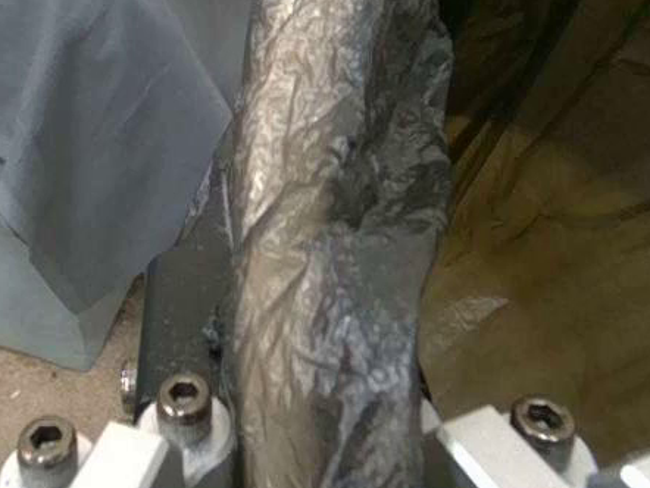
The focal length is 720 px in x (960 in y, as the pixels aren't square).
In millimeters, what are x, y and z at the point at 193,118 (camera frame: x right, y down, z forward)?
(-82, -58, 441)

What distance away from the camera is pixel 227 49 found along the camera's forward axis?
52.2cm

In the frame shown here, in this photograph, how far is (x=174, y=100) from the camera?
0.43m

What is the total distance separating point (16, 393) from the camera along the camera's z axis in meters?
0.54

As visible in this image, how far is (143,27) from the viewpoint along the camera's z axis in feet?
1.29

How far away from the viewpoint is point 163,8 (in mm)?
407

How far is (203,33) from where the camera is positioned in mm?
468

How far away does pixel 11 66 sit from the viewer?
367 millimetres

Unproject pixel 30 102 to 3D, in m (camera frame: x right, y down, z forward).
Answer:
(-0.155, -0.055, 0.359)

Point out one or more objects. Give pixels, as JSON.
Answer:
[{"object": "crinkled liner", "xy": [330, 228]}]

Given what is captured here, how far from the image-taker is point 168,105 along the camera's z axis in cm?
42.4
